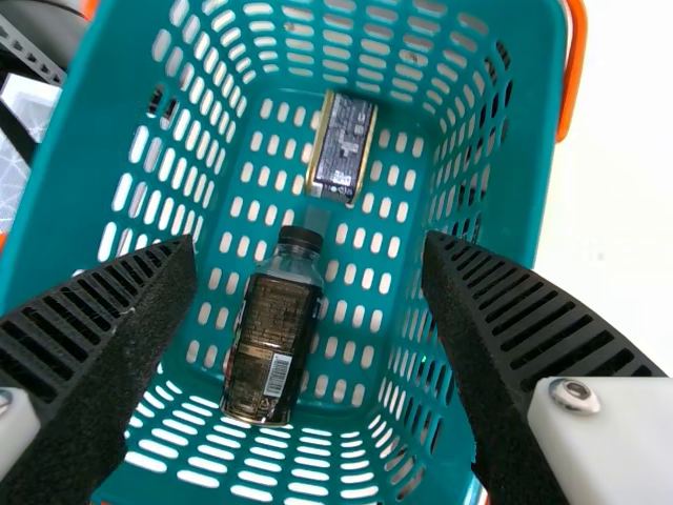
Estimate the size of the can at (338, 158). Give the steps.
Actual span ≈ 10.0 cm
Edge pixels: (329, 199), (353, 96)
Span in the image = sqrt((353 - 329)^2 + (199 - 96)^2) = 106 px
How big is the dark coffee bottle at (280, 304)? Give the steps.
Actual span ≈ 16.5 cm
Edge pixels: (251, 423), (300, 228)
Span in the image = sqrt((300 - 251)^2 + (423 - 228)^2) = 201 px
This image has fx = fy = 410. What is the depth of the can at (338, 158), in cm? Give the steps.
Distance from the camera = focal length * actual span / span in the image = 410 * 10.0 / 106 = 38.7 cm
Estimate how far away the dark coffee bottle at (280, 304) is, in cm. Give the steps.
Distance from the camera = focal length * actual span / span in the image = 410 * 16.5 / 201 = 33.7 cm
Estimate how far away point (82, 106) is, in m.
0.222
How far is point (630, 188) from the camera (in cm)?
28.4
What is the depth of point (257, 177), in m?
0.426
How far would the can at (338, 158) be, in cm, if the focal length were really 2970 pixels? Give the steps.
Distance from the camera = focal length * actual span / span in the image = 2970 * 10.0 / 106 = 280.2 cm
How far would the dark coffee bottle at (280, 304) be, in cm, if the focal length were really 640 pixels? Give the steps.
Distance from the camera = focal length * actual span / span in the image = 640 * 16.5 / 201 = 52.5 cm
